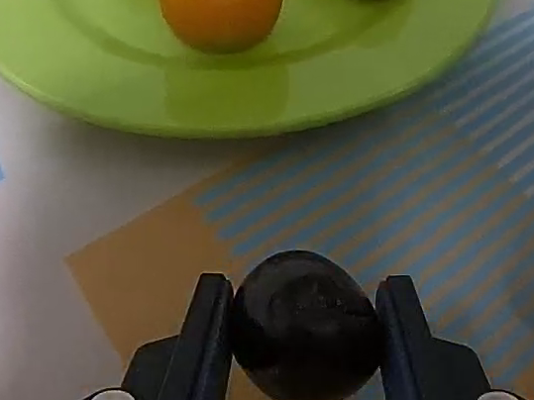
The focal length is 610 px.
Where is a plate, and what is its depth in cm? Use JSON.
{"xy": [74, 61], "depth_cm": 19.1}
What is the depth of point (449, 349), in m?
0.094
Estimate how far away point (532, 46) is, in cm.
22.5
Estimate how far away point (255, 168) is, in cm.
18.6
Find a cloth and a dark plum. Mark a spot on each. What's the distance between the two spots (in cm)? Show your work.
Cloth: pixel (411, 180), depth ~ 18.5 cm
Dark plum: pixel (304, 329), depth ~ 10.2 cm
Gap in the image plane ~ 3.9 cm
Depth gap = 18.5 - 10.2 = 8.3 cm
Total distance = sqrt(gap in the image plane**2 + depth gap**2) = sqrt(3.9**2 + 8.3**2) = 9.2 cm
